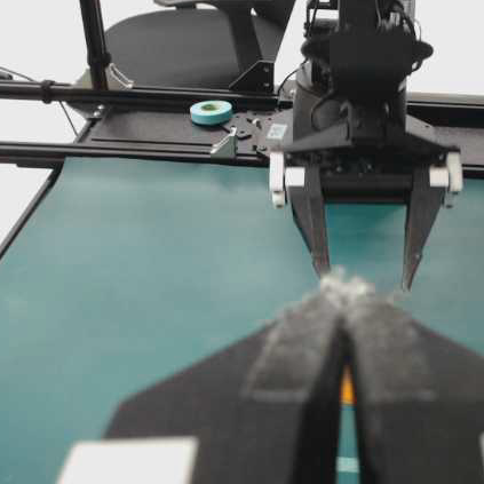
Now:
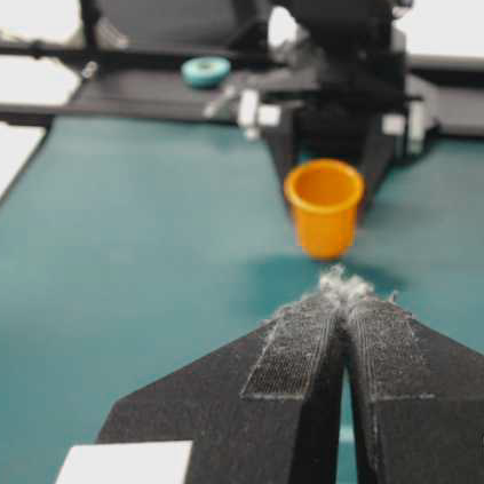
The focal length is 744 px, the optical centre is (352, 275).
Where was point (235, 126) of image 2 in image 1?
[239, 165]
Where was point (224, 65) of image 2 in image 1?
[229, 107]
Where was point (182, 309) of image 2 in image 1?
[191, 343]
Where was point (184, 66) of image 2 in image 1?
[191, 109]
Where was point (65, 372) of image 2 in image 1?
[78, 405]
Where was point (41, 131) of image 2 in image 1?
[50, 171]
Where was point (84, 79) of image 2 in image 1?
[92, 120]
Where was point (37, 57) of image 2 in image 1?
[46, 100]
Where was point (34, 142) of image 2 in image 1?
[43, 181]
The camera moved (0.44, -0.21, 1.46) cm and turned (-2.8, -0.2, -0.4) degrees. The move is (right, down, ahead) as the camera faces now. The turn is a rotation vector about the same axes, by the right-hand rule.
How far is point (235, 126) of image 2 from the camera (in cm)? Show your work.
In image 1: (239, 165)
Lens distortion: small
Corrected for the turn = (239, 165) rotated by (2.8, 0.2, 0.4) degrees = (242, 127)
Disparity in x = 242 − 235 = 7 px, too small to triangulate
Depth ≈ 71.2 cm
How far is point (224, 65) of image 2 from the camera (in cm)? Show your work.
In image 1: (229, 107)
Lens distortion: small
Corrected for the turn = (229, 107) rotated by (2.8, 0.2, 0.4) degrees = (231, 68)
Disparity in x = 231 − 224 = 7 px, too small to triangulate
Depth ≈ 76.5 cm
